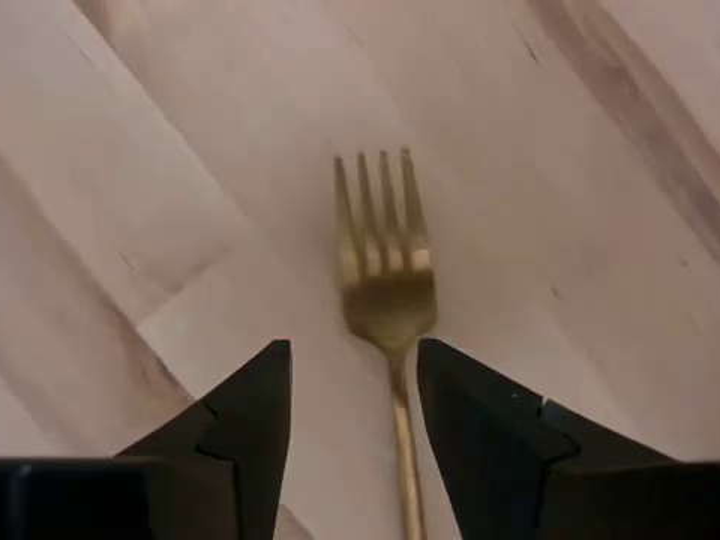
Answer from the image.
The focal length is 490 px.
Could you estimate how far the gold fork seen at [383, 302] is from the fingertips of the gripper?

2.1 cm

